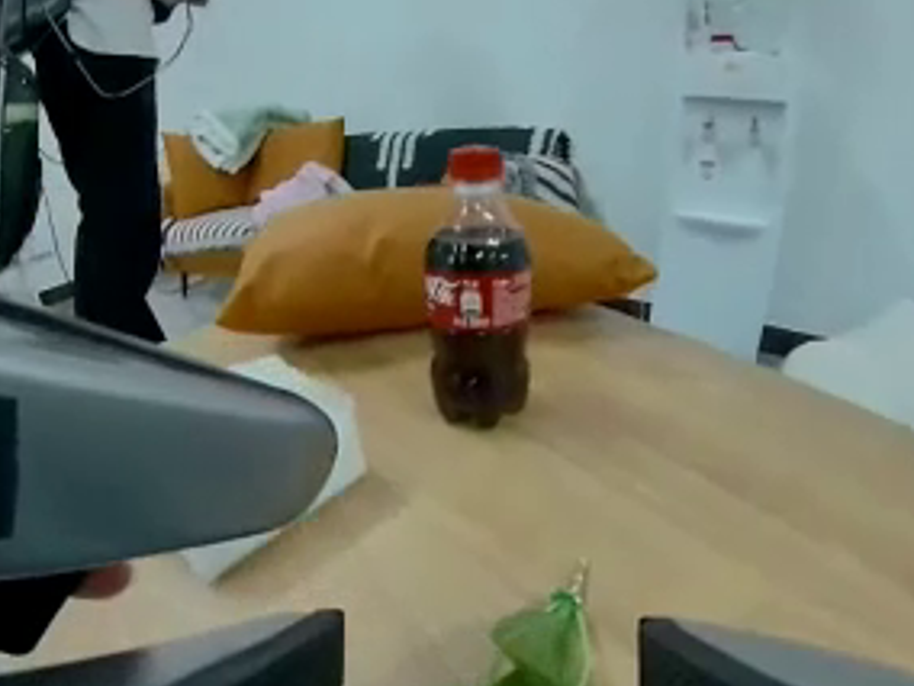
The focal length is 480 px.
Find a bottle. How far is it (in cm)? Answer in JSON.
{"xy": [481, 288], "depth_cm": 24.4}
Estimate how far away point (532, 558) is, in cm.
20.5
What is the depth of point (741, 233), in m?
1.061
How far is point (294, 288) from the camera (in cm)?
34.3
